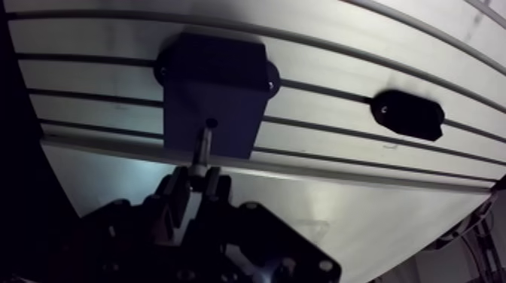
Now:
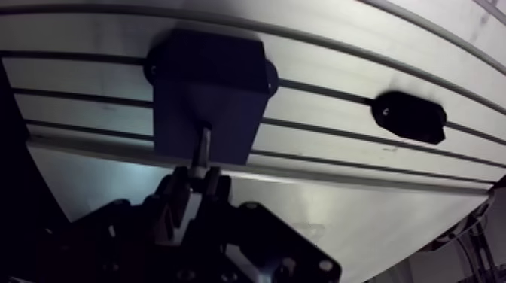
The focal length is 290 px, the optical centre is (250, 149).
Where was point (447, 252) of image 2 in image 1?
[452, 251]
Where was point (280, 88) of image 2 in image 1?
[282, 88]
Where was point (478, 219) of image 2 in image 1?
[481, 217]
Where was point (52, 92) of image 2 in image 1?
[66, 93]
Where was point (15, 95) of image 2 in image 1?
[30, 95]
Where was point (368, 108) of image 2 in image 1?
[367, 106]
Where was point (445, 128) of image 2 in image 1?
[442, 125]
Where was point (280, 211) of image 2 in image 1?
[285, 207]
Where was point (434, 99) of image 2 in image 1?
[431, 98]
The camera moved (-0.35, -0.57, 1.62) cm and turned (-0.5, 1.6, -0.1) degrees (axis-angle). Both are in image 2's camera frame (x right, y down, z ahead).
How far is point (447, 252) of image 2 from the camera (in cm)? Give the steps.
Same point in image 1: (452, 251)
Lens distortion: too large to triangulate
Estimated depth ≈ 186.6 cm
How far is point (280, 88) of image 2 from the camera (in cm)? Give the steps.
Same point in image 1: (282, 88)
Lens distortion: small
With the camera's turn undone = (282, 88) rotated by (0.5, -1.6, 0.1) degrees = (274, 86)
Shift in x = 274 - 280 = -6 px, too small to triangulate
Estimated depth ≈ 26.3 cm
